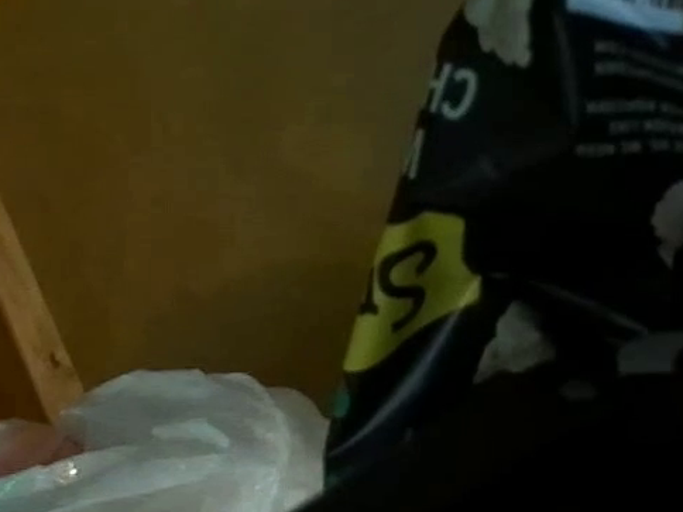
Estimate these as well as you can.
- Would you say point column 31, row 6 or point column 575, row 381 is farther from the camera?
= point column 31, row 6
- In this image, is point column 301, row 210 over 40 in away from the camera? (Y/N)
= N
- Estimate the distance that separates point column 350, row 110 and point column 460, row 258. [inches] A rough figure will do. Just the number.
= 11
- Let me check the distance from point column 301, row 210 to point column 31, row 6. [inches] A rough figure will do. Just the number.
= 7
- So how much further back is point column 350, row 110 than point column 661, row 123, then in inches? A rough figure will do. Just the number.
= 11
- Distance of point column 460, row 258 from the lens in inches? A rough figure will do. Just the number.
= 6
- At what distance from the camera does point column 91, row 114 appear in inches? A rough figure will do. Just the number.
= 20
